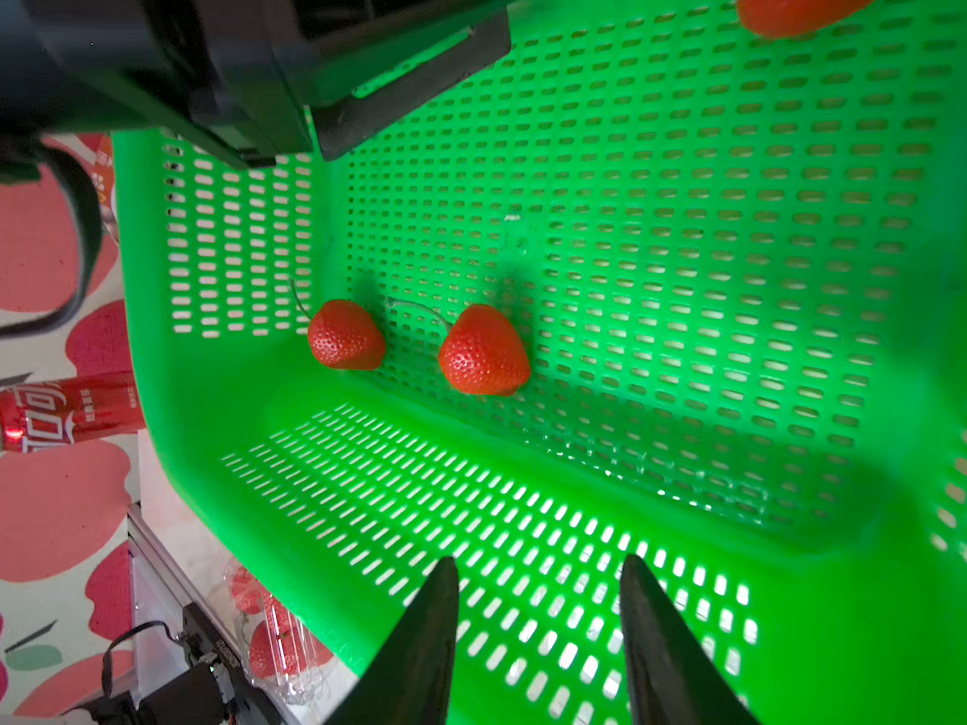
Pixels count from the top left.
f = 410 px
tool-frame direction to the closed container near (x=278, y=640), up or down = down
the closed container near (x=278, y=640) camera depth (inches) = 12.3
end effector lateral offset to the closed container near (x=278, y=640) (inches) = left: 7.7
